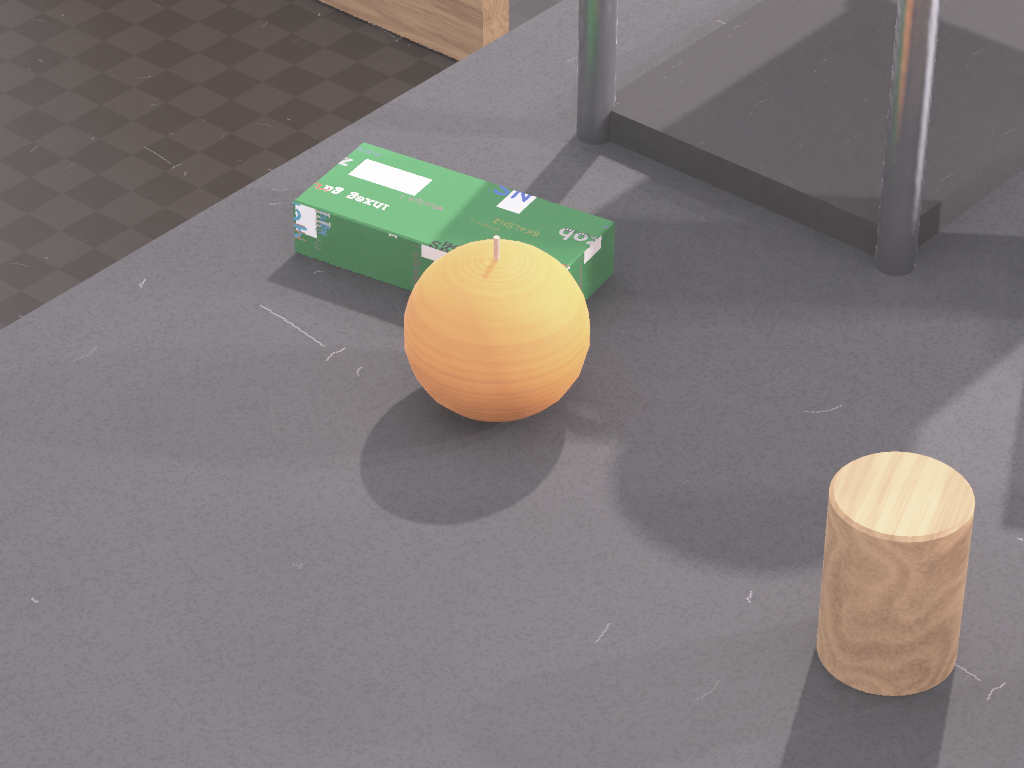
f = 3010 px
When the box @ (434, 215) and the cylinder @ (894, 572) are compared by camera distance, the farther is the box.
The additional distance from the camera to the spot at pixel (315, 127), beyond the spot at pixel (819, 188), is 154.7 centimeters.
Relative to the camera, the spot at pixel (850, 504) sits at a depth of 105.0 centimeters.
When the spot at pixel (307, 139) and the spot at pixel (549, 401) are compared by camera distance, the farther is the spot at pixel (307, 139).
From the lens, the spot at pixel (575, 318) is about 118.3 centimeters away.
